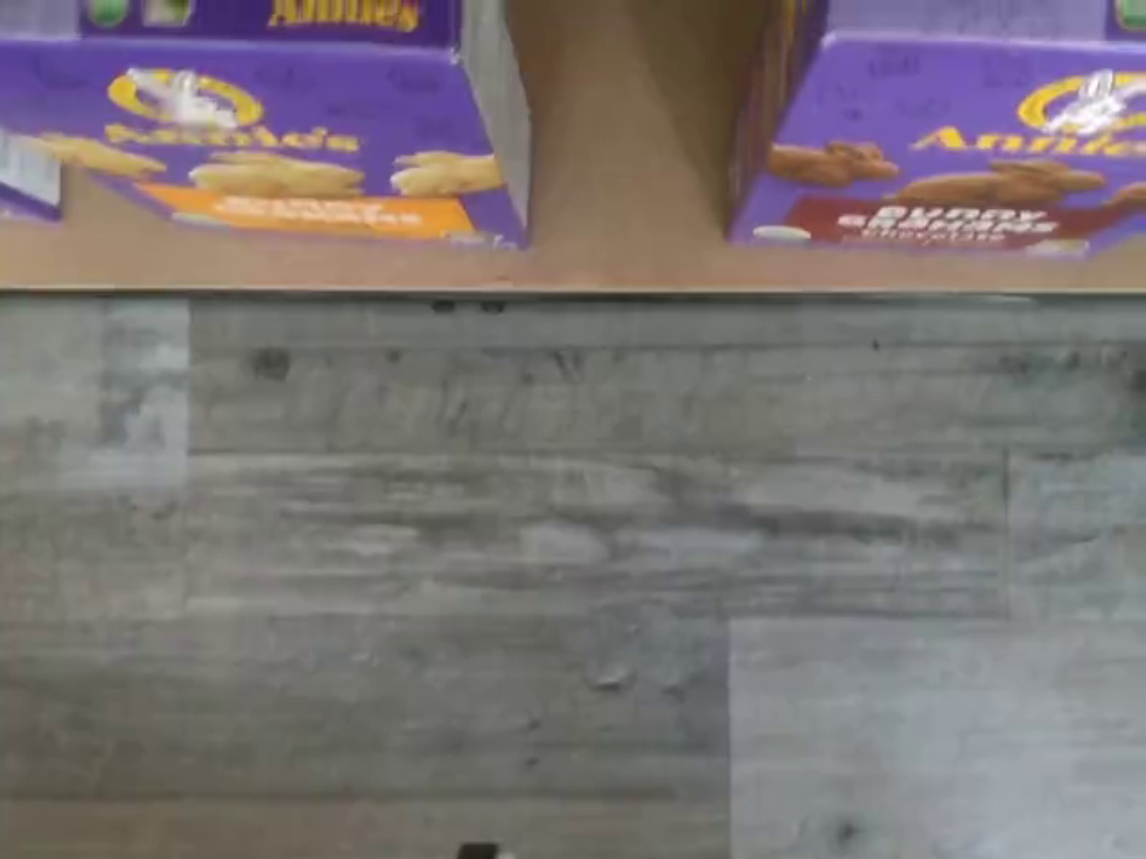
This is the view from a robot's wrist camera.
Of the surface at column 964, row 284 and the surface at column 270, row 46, the surface at column 964, row 284 is lower.
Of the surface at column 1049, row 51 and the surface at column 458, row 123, the surface at column 1049, row 51 is higher.
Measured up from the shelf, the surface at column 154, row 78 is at 18.2 centimetres.
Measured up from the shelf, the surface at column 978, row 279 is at 0.0 centimetres.
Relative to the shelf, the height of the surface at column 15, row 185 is 3.5 centimetres.
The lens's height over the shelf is 42.7 centimetres.
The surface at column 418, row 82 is 18.4 centimetres above the shelf.
